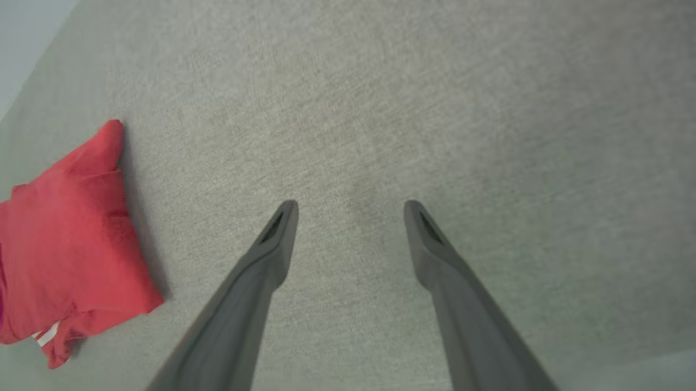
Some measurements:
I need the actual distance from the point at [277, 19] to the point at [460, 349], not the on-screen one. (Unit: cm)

About 18.4 cm.

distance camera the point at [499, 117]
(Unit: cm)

About 11.4 cm.

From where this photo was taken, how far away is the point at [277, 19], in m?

About 0.157 m.

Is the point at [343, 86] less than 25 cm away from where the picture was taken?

Yes.

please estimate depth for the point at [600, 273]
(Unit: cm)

About 10.1 cm.

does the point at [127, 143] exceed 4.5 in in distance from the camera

Yes.

